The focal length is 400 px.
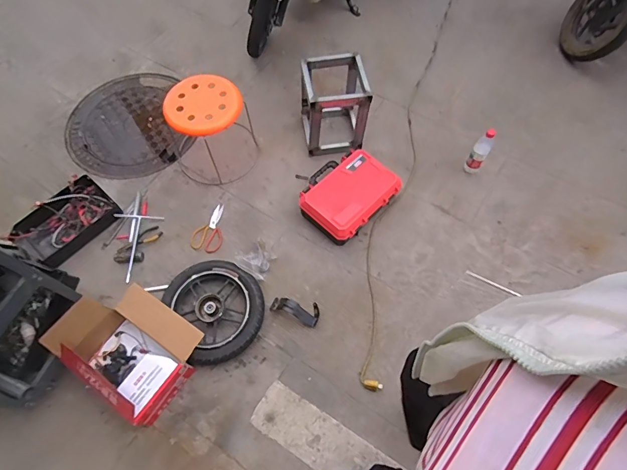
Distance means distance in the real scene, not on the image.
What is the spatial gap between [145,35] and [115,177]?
3.029ft

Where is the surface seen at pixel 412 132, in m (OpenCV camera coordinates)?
(0.448, -0.463, 1.796)

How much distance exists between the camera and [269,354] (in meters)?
1.42

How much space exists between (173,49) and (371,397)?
2013 mm

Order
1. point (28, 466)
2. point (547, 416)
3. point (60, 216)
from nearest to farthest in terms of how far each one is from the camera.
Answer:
point (547, 416), point (28, 466), point (60, 216)

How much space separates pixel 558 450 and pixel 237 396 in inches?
51.30

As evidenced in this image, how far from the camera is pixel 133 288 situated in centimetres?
136.6

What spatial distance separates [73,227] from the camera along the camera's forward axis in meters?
1.62

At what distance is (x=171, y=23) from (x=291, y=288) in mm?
1706

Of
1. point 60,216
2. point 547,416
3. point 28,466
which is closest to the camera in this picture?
point 547,416

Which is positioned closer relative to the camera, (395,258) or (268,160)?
(395,258)

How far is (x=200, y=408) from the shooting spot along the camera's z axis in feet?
4.46

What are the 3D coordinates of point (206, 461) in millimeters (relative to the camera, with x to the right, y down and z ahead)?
(-350, 742, 1300)

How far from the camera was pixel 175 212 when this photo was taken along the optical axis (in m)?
1.66

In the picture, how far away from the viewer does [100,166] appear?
1.78 metres

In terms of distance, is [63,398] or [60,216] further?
[60,216]

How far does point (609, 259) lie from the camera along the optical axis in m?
1.54

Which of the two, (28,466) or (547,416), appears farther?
(28,466)

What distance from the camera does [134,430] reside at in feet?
4.40

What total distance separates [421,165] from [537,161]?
48.9 cm

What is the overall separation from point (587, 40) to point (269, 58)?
153.3 centimetres

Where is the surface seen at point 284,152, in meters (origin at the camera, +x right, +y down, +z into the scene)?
(-0.131, -0.374, 1.801)

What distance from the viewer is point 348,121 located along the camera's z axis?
6.027 ft
